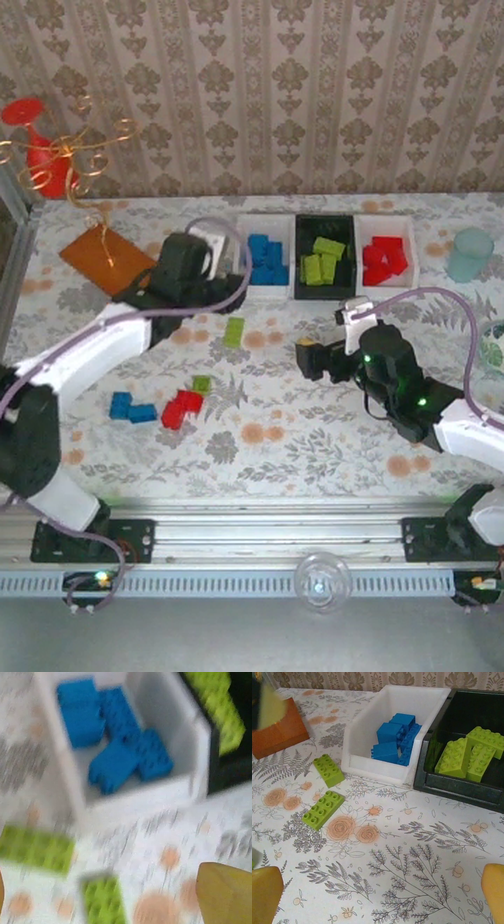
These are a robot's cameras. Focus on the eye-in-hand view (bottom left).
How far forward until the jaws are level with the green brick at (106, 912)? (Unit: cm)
8.3 centimeters
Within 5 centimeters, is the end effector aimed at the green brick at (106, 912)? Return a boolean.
false
